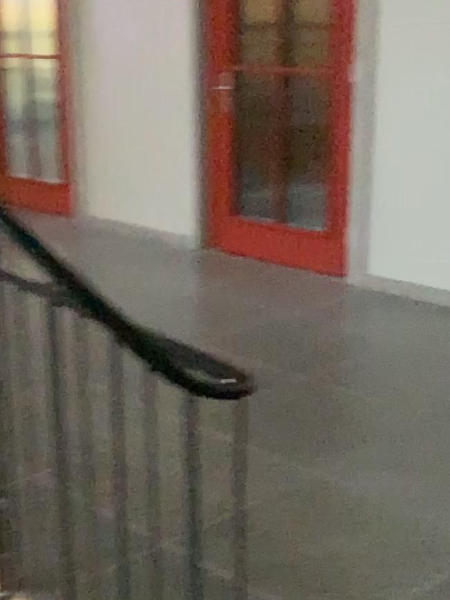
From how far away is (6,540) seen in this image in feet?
9.95

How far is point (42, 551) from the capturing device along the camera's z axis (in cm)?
305

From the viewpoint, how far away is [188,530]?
256 cm

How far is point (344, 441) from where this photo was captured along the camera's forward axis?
3878 mm

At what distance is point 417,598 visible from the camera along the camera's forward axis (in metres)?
2.88
